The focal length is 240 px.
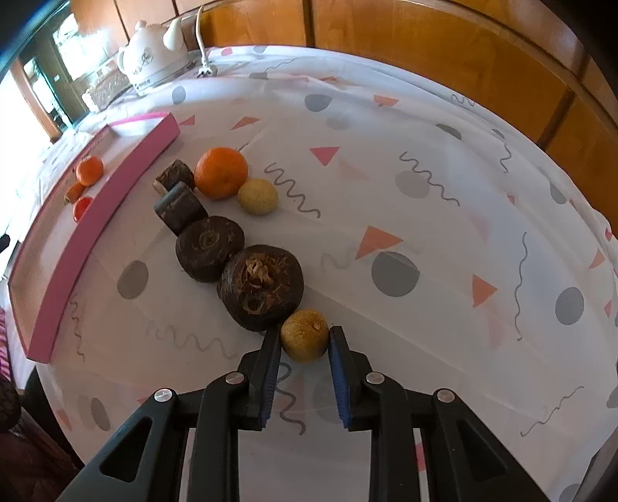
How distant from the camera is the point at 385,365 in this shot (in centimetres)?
12.1

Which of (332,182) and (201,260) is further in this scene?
(332,182)

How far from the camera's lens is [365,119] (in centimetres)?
19.6

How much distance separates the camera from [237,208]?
0.554 feet

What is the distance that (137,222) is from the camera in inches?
6.68

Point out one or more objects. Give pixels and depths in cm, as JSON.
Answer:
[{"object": "pale yellow ball-shaped fruit", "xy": [258, 196], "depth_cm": 15.2}]

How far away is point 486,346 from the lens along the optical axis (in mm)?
117

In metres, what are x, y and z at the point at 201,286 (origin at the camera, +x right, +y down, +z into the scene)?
(-0.068, 0.011, 0.145)

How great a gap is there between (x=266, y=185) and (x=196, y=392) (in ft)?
0.431

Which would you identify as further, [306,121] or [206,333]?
[306,121]

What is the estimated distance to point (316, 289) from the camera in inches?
5.58

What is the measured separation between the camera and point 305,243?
15.5 centimetres

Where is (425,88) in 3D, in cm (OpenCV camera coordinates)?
(16.1, -24.1, 21.5)

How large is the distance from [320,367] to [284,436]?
46 millimetres

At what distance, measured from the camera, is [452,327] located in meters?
0.126

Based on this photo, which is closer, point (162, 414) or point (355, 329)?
point (162, 414)

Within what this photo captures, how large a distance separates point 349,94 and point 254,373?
0.844 feet

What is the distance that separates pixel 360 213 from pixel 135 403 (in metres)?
0.208
